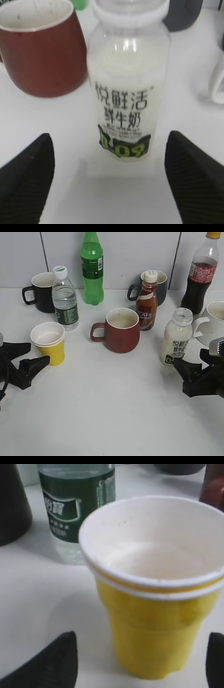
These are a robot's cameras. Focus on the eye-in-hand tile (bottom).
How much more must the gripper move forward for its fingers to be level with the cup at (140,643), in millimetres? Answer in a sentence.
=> Moving straight along its axis, the tool tip reaches the level of the cup at (140,643) after 6 millimetres.
